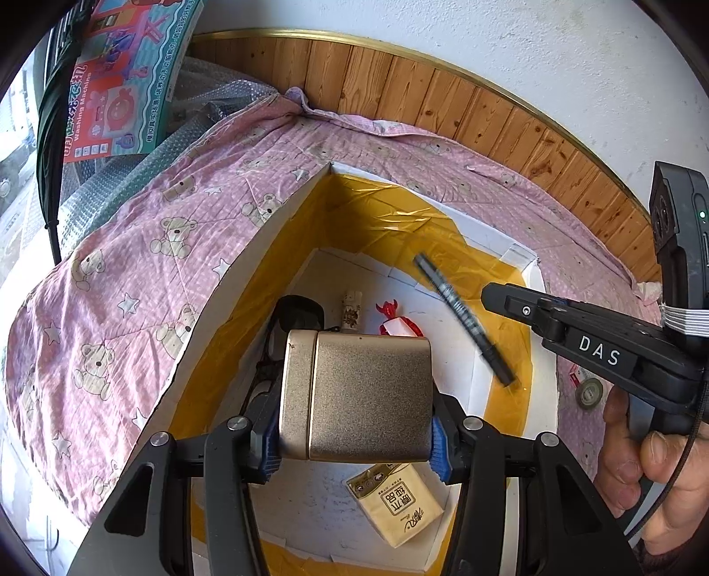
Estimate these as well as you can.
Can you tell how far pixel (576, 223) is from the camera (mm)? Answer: 531 millimetres
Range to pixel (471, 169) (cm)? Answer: 53.3 centimetres
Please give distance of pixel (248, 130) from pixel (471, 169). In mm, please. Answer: 489 millimetres
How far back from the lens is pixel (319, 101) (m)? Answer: 0.516 metres
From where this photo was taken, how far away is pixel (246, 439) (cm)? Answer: 7.1 centimetres
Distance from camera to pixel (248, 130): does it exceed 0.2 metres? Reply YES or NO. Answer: YES
